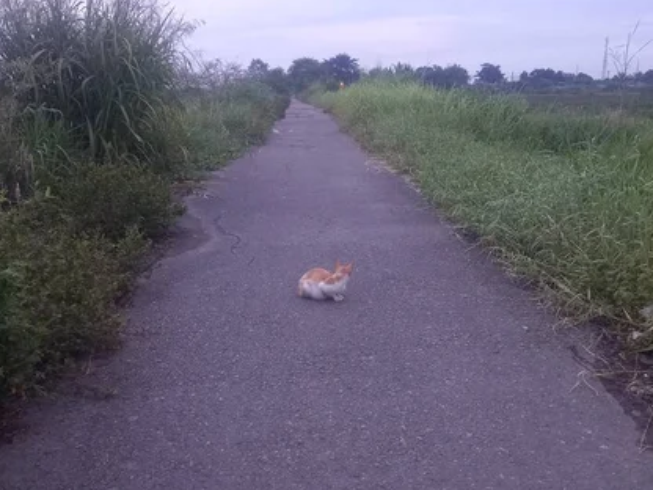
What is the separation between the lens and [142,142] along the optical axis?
8943 mm

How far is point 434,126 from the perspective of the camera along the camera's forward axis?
13445 millimetres

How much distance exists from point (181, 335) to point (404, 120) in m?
10.9

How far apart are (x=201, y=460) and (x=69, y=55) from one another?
20.0 feet

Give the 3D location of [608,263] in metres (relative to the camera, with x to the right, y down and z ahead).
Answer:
(1.74, 0.11, 5.39)

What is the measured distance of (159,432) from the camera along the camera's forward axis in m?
3.84

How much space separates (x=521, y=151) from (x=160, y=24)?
14.2 feet

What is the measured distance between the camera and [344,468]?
138 inches

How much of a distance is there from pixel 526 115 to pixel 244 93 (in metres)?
14.8

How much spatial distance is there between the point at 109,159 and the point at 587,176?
4424mm

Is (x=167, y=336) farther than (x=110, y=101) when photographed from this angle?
No

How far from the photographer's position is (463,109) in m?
13.7

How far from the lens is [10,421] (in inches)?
154

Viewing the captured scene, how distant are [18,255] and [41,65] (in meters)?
4.35

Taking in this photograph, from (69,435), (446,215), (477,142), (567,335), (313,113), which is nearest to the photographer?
(69,435)

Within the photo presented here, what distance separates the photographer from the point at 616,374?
4.39m

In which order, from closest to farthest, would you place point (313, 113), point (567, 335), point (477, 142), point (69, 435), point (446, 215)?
point (69, 435), point (567, 335), point (446, 215), point (477, 142), point (313, 113)

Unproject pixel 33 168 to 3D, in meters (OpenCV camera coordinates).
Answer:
(-2.40, -0.62, 7.19)

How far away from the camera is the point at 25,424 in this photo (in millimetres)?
3906

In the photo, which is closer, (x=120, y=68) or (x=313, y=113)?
(x=120, y=68)

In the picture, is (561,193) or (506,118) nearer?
(561,193)

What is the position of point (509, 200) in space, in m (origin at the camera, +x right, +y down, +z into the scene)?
(1.48, -0.36, 7.08)

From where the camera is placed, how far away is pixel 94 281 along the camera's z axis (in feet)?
16.4
